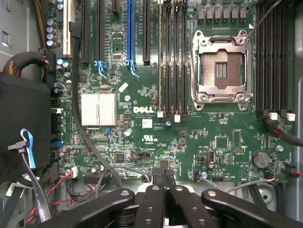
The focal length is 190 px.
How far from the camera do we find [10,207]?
19.3cm

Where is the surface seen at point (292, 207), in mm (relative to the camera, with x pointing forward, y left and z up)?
(239, -182, -121)

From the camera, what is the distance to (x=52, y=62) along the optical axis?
244mm

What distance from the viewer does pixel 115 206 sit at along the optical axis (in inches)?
3.54

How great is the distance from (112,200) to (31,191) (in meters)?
0.175

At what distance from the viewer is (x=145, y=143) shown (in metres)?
0.247

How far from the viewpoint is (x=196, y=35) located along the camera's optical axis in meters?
0.243

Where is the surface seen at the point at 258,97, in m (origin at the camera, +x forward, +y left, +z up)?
(0.234, -0.134, 0.021)

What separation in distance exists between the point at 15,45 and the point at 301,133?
0.350 m

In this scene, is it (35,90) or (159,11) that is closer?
(35,90)

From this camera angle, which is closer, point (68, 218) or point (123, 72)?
point (68, 218)

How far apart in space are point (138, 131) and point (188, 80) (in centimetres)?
9.3

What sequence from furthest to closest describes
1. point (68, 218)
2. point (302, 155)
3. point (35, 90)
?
point (302, 155) > point (35, 90) > point (68, 218)

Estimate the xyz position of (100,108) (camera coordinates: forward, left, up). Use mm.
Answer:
(241, 65, 7)

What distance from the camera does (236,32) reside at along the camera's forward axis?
0.241 metres

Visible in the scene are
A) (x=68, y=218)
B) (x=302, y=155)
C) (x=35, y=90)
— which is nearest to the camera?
(x=68, y=218)

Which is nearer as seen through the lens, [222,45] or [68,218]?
[68,218]

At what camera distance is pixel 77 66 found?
0.802 ft

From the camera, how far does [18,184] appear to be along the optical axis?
0.642ft

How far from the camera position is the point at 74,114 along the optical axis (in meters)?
0.244

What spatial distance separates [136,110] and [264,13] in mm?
204

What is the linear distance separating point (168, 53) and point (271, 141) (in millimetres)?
173

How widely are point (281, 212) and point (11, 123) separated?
33.5 cm
